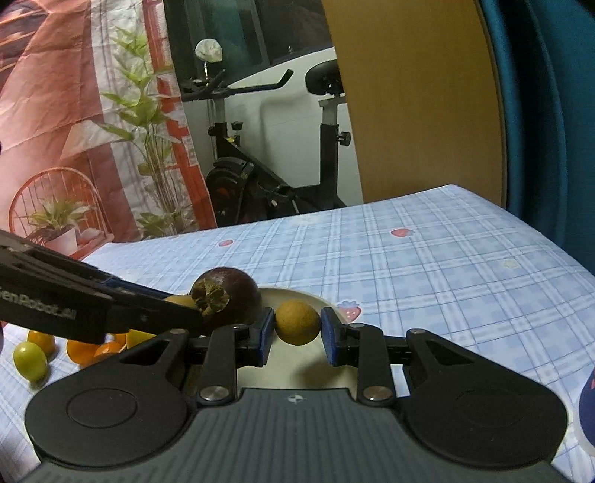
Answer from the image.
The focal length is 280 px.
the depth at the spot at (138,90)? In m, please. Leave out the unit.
0.872
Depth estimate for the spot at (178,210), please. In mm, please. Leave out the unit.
1117
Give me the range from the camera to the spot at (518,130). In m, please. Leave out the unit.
0.314
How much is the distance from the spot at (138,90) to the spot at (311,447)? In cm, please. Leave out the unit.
124.4
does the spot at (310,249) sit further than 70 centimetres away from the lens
No
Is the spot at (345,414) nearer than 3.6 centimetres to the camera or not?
No
